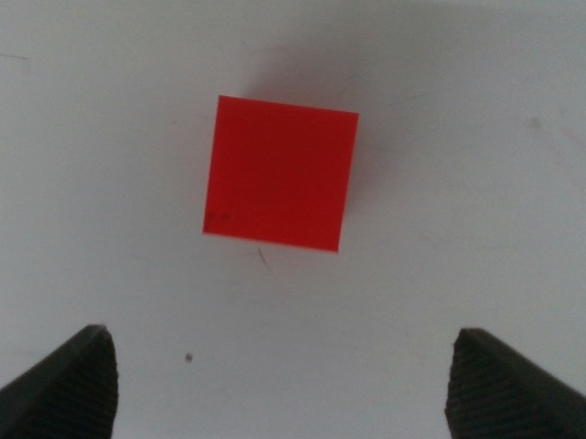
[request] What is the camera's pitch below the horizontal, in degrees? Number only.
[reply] 84
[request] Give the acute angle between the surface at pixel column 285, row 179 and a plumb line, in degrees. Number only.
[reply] 90
